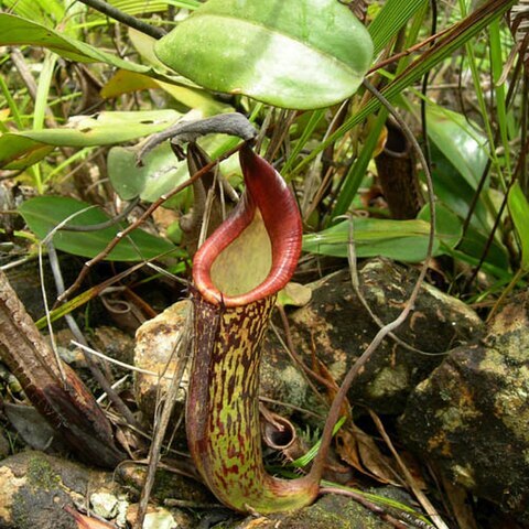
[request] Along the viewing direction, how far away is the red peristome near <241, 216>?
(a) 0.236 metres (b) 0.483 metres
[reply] b
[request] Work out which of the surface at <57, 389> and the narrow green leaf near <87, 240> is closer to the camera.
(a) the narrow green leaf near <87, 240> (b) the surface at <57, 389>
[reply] b
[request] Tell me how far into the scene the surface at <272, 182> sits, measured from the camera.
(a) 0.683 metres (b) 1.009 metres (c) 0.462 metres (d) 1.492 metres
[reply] c
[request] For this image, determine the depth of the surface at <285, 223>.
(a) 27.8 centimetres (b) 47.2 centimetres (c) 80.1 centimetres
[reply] b
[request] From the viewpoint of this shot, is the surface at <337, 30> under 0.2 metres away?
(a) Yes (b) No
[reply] b
